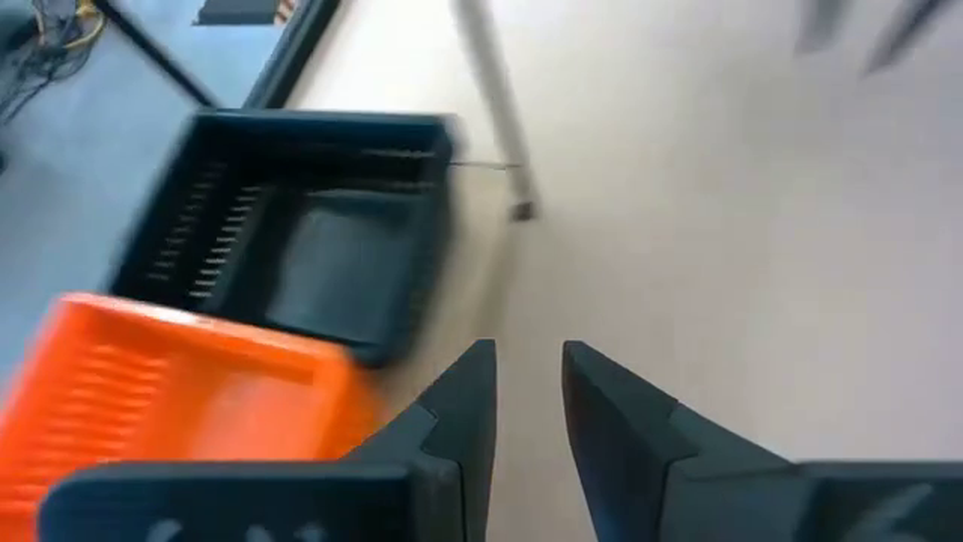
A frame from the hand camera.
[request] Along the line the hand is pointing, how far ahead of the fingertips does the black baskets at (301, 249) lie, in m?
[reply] 0.228 m
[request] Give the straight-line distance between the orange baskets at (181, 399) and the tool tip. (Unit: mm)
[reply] 276 mm
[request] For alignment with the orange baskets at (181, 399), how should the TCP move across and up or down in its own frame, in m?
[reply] left: 0.197 m, down: 0.117 m
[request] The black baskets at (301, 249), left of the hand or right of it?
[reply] left
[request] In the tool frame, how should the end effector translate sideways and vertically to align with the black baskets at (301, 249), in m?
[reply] left: 0.139 m, down: 0.043 m
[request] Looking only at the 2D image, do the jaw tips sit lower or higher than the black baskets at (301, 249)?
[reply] lower
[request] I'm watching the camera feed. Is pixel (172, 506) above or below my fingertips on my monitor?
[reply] below
